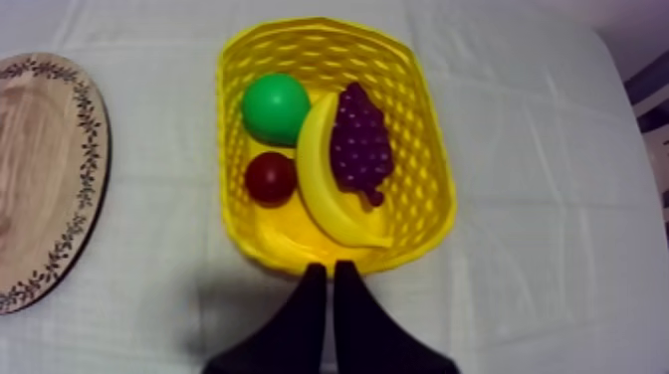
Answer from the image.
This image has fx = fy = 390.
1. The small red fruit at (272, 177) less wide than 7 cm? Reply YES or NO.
YES.
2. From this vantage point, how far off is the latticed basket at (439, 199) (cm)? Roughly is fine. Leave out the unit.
31
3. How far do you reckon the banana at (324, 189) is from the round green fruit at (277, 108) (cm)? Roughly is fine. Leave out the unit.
8
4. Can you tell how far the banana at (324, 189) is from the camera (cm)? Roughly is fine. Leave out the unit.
34
